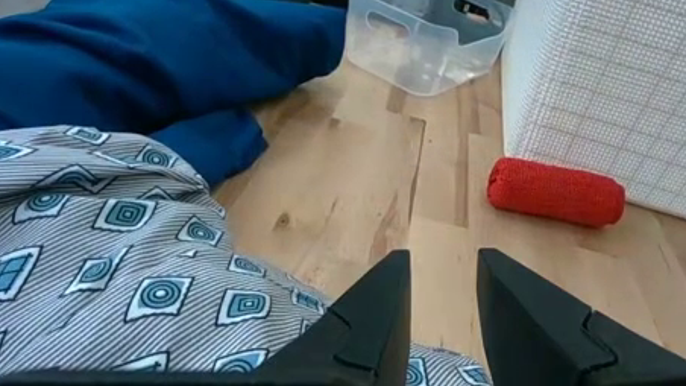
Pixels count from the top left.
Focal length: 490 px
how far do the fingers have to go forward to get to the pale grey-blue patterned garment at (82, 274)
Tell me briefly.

The pale grey-blue patterned garment is 1.7 inches ahead.

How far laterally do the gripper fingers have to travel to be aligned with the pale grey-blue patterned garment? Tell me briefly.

Roughly 4.6 inches left for the pale grey-blue patterned garment.

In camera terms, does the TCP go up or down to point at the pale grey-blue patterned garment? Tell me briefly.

Looks like down.

